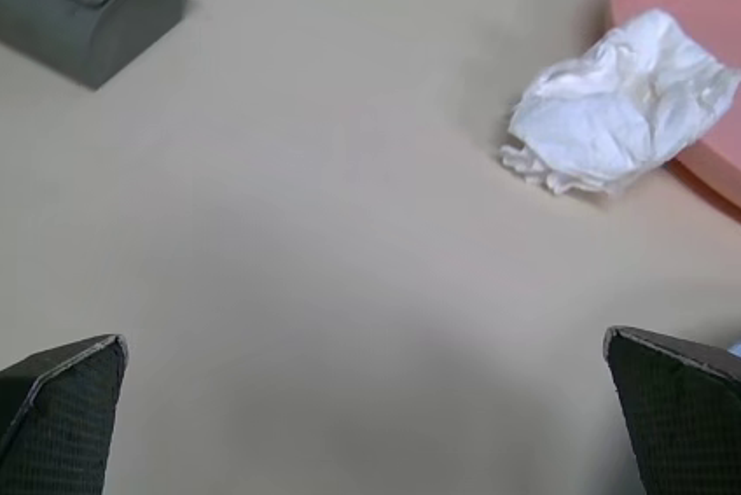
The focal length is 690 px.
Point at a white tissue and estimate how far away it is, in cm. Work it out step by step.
Pixel: (612, 112)
Endpoints: (518, 173), (705, 51)
Size in the image = sqrt((705 - 518)**2 + (173 - 51)**2) = 223 px
Physical size ~ 7.7 cm
Distance from the camera = focal length * physical size / size in the image = 690 * 7.7 / 223 = 23.8 cm
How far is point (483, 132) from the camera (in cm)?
26.0
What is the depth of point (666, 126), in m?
0.240
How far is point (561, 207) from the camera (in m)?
0.245
